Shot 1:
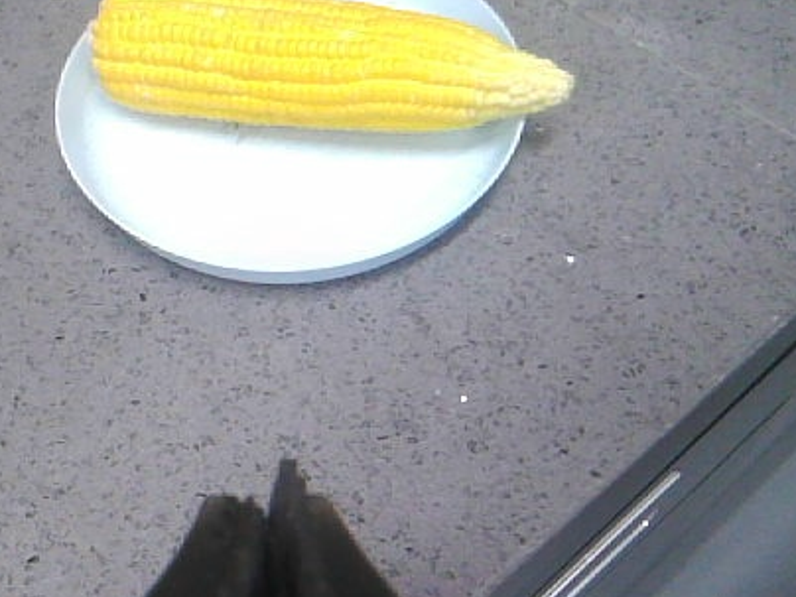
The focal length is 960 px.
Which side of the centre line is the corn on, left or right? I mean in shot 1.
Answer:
Left.
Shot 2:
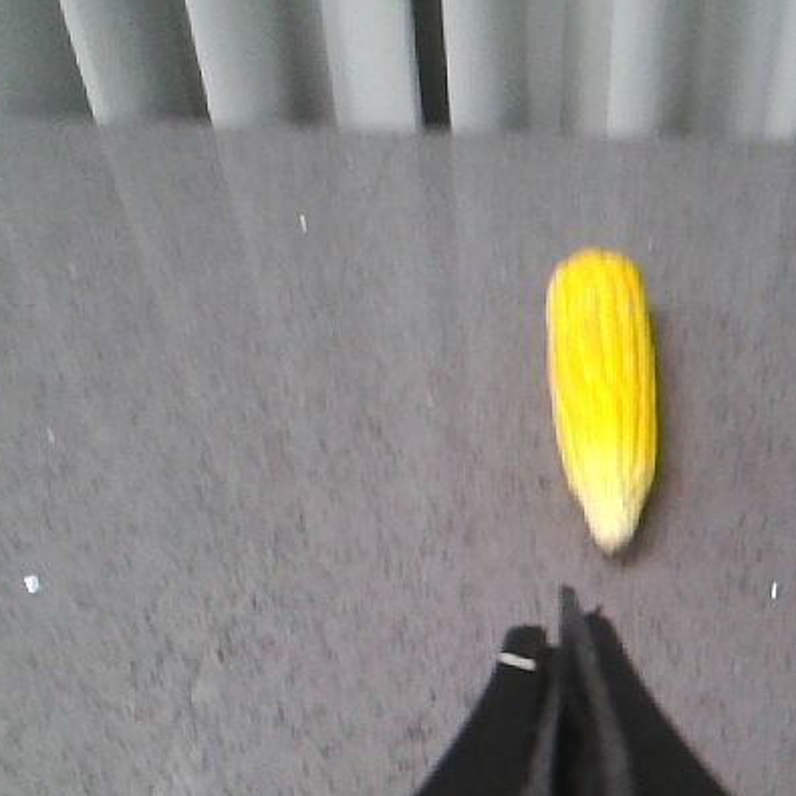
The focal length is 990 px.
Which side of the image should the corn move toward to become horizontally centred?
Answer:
Left.
